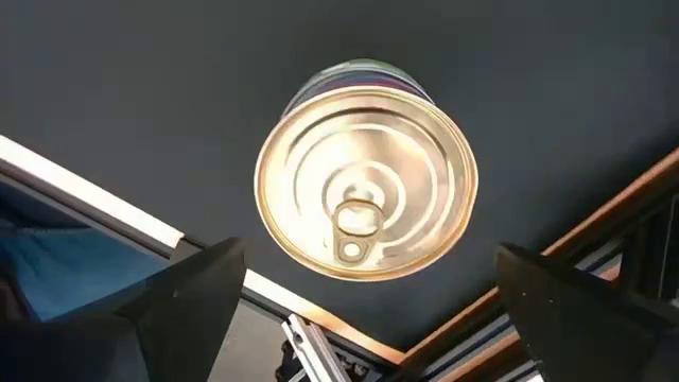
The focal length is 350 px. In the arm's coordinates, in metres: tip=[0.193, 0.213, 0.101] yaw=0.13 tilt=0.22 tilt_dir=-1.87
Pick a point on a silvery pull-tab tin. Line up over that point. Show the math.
Silvery pull-tab tin: at (366, 176)
Spot straight below the gripper: (373, 199)
Error right in the picture: about -0.004 m
Error up in the picture: about 0.010 m
Picture right, in the arm's axes = (cos(yaw), sin(yaw)) = (cos(0.13), sin(0.13)) = (0.992, 0.130)
Picture up, in the arm's axes = (-sin(yaw), cos(yaw)) = (-0.130, 0.992)
Move = error right * picture right + error up * picture up = -0.004 * (0.992, 0.130) + 0.010 * (-0.130, 0.992) = (-0.005, 0.009) m
Goal = tip + move = (0.193, 0.213) + (-0.005, 0.009) = (0.188, 0.222) m
Distance to move = sqrt((-0.005)^2 + 0.009^2) = 0.010 m
Already lined up (within 0.02 m)? 0.010 < 0.02, so yes
